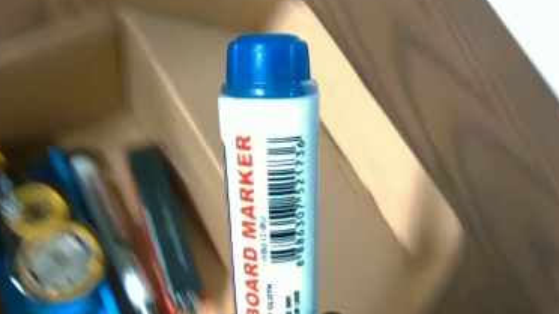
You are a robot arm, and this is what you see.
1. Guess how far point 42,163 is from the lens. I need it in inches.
About 11.5 inches
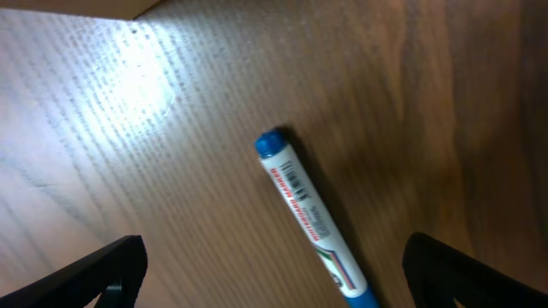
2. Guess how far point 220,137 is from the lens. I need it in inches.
About 5.6 inches
